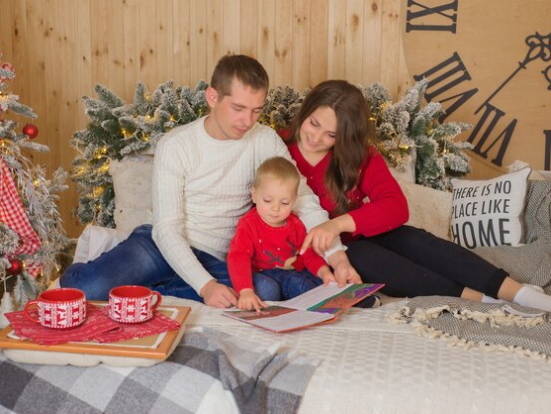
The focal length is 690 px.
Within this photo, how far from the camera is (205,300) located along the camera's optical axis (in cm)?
182

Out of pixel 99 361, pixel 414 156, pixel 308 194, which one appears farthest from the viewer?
pixel 414 156

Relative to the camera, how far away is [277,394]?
1385 mm

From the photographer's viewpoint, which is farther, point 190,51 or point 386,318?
point 190,51

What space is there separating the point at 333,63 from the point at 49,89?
126cm

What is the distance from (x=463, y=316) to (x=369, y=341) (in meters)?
0.29

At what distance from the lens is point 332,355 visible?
1.50m

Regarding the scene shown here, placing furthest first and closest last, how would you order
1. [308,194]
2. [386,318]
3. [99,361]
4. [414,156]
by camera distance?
[414,156]
[308,194]
[386,318]
[99,361]

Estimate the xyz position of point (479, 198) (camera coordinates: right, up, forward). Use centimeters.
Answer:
(73, 3, 247)

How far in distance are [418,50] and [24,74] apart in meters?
1.75

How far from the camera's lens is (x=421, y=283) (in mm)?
1971

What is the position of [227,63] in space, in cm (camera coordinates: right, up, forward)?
(-14, 40, 196)

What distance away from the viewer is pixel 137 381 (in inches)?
54.6

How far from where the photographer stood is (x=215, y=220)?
6.82ft

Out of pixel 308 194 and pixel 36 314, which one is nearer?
pixel 36 314

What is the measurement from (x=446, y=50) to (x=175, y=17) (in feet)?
3.88

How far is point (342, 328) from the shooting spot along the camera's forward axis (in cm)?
167

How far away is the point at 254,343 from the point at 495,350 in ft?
1.78

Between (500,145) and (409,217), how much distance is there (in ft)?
3.21

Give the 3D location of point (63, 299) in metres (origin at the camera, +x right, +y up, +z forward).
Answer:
(-0.45, -0.20, 1.49)

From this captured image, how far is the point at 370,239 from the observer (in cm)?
223

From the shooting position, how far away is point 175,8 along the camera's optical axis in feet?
9.80

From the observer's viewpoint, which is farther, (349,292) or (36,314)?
(349,292)
